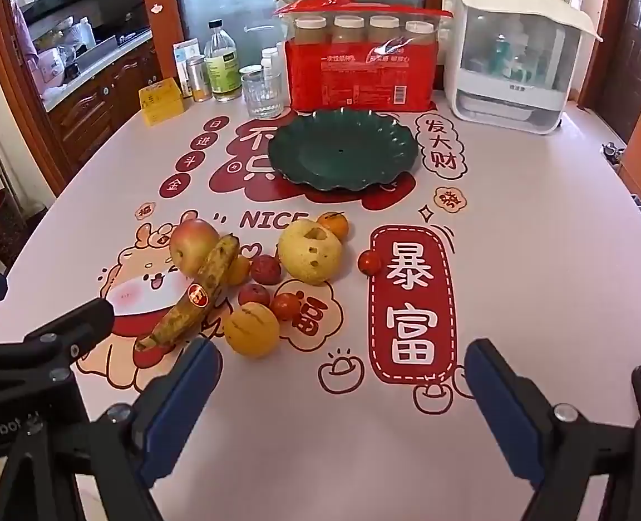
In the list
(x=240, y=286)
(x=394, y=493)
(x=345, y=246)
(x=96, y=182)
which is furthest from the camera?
(x=96, y=182)

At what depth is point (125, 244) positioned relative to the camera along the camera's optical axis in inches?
17.56

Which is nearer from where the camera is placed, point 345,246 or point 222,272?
point 222,272

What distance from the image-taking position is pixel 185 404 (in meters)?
0.09

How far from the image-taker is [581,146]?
553 mm

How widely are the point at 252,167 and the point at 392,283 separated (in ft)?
1.00

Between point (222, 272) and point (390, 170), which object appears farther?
point (390, 170)

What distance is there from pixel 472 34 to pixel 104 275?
2.344 ft

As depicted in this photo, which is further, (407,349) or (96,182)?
(96,182)

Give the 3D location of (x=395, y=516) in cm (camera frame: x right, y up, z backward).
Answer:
(6.0, -22.3, -22.8)

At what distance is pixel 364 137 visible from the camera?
0.55 metres

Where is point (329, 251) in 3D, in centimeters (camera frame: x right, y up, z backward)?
(0.9, 0.9, -34.9)

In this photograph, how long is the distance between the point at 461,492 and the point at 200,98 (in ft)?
2.91

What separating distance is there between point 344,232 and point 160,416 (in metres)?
0.34

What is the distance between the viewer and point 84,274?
41.6 centimetres

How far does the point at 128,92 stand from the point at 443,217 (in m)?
1.86

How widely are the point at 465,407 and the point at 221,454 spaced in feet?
0.77

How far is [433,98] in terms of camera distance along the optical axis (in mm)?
671

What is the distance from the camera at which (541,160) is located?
51.8 centimetres

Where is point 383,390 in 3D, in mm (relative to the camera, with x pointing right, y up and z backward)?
(58, -124, -304)

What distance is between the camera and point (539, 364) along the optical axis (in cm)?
29.8

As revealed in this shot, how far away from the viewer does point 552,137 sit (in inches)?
22.34

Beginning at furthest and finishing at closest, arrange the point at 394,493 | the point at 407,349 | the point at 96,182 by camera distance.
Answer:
the point at 96,182 > the point at 407,349 > the point at 394,493
